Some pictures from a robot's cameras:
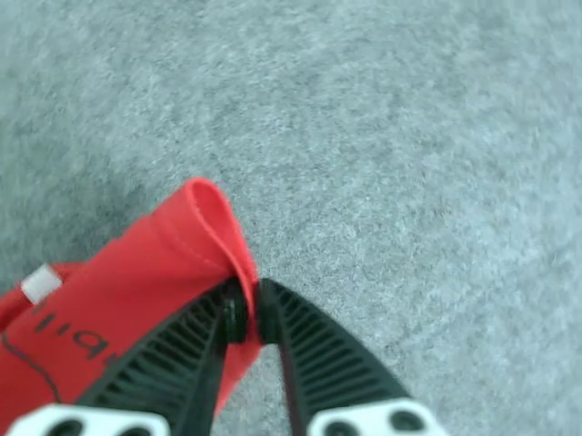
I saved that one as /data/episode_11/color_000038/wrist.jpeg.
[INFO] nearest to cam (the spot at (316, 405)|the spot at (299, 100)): The spot at (316, 405)
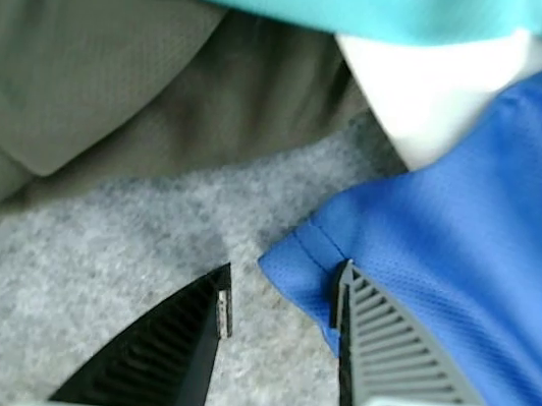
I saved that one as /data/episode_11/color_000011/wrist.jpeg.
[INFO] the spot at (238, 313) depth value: 0.118 metres
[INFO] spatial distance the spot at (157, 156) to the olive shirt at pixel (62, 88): 0.024 metres
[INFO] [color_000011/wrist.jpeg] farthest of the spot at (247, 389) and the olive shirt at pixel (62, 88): The spot at (247, 389)
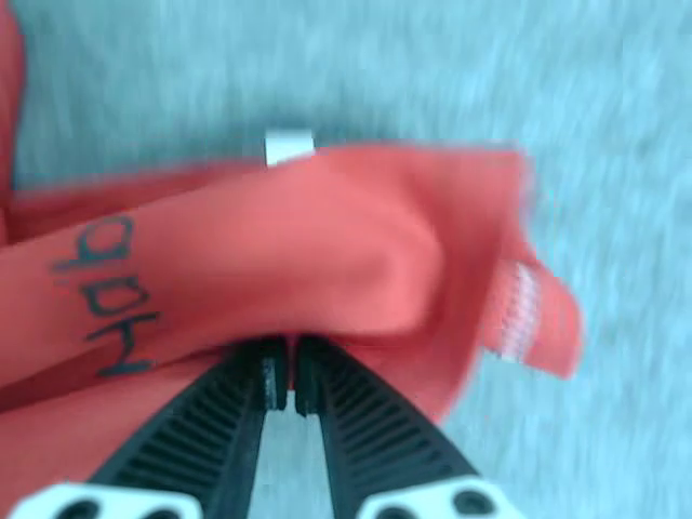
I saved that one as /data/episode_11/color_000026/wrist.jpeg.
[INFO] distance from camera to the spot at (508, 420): 0.157 metres
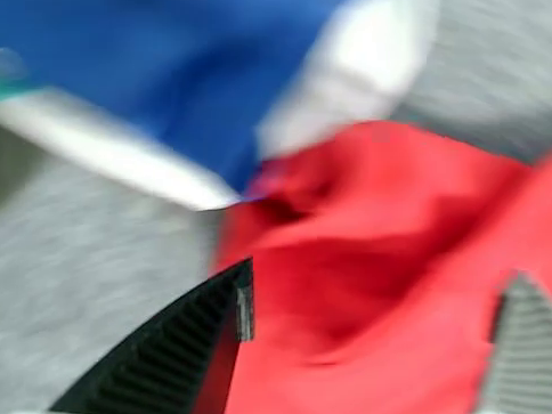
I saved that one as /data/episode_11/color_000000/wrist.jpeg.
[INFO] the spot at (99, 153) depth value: 0.164 metres
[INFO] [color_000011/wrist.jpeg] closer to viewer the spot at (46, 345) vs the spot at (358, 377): The spot at (358, 377)
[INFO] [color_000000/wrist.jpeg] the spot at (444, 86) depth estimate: 0.178 metres
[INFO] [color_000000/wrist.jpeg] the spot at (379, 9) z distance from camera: 0.163 metres
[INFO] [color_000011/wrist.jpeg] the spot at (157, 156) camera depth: 0.102 metres
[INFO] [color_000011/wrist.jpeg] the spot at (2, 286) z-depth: 0.110 metres
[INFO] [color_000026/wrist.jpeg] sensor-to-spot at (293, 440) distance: 0.154 metres
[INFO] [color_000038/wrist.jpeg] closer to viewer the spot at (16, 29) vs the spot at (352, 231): The spot at (352, 231)
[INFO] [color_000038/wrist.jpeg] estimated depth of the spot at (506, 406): 0.198 metres
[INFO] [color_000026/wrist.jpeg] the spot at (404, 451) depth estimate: 0.086 metres
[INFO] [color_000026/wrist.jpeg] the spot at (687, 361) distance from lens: 0.162 metres
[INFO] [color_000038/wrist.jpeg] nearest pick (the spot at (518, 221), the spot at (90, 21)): The spot at (518, 221)
